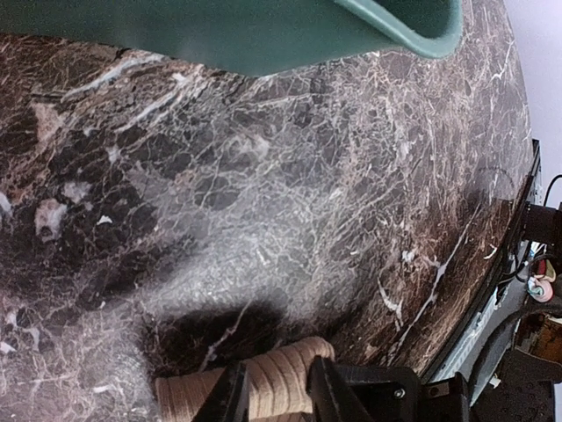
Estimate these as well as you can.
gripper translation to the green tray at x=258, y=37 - Left: 7 mm, then up: 101 mm, then forward: 27 mm.
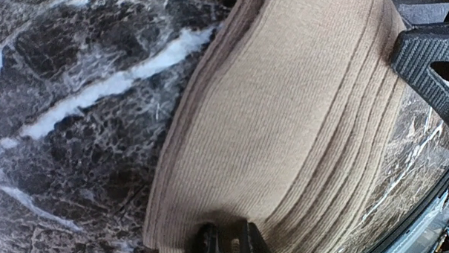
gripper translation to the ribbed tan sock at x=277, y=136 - Right: 16 mm, then up: 41 mm, then forward: 10 mm.
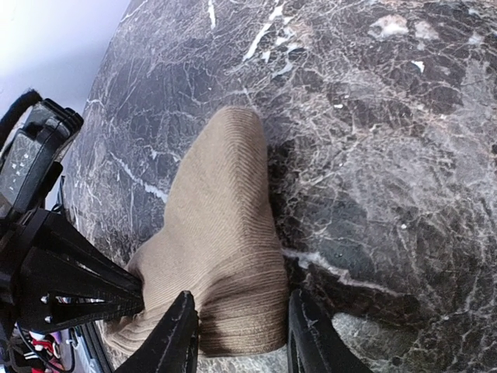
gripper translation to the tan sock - Left: 11 mm, then up: 18 mm, then forward: 22 mm.
